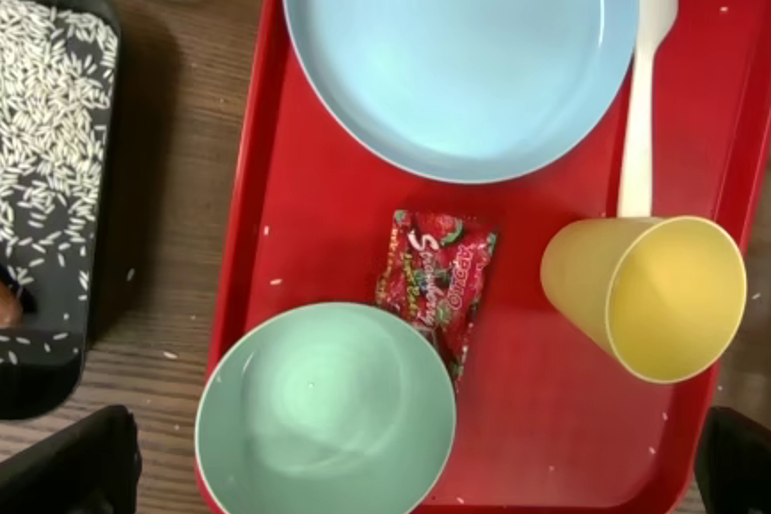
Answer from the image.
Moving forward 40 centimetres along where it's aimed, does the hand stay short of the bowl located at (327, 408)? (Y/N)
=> N
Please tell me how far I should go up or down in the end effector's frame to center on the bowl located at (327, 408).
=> down by 14.7 centimetres
